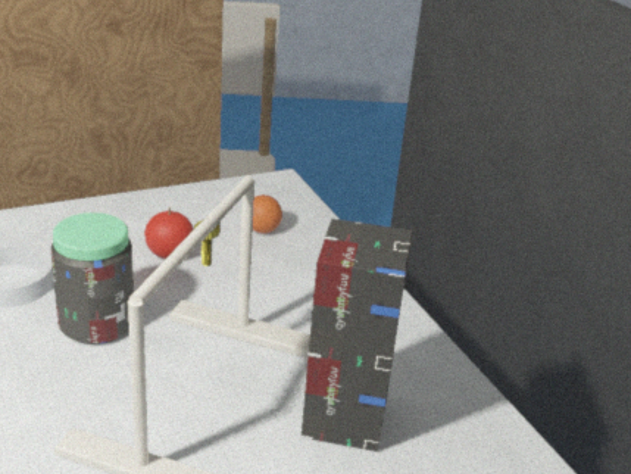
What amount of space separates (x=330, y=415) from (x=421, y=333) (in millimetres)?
215

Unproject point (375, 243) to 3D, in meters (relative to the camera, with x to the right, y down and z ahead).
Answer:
(0.051, 0.006, 0.792)

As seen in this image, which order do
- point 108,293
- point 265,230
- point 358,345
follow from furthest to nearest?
point 265,230
point 108,293
point 358,345

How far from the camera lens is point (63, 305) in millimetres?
934

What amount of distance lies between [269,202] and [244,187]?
274mm

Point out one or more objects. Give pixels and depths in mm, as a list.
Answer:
- ball (266, 214): 1150 mm
- jar (91, 277): 907 mm
- box (353, 331): 788 mm

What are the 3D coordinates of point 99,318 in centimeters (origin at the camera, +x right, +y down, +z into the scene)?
(-22.1, 8.3, 93.4)

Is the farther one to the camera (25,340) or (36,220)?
(36,220)

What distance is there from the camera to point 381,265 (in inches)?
29.99

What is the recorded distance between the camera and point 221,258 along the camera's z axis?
1121 mm

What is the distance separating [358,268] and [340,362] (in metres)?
0.099

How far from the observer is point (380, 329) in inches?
30.79

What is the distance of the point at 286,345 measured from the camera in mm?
963

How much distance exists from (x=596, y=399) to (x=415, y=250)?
416 mm

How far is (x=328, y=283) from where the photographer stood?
0.769m

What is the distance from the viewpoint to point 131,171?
63.55 inches

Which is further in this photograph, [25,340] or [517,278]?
[517,278]

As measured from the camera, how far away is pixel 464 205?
1293mm
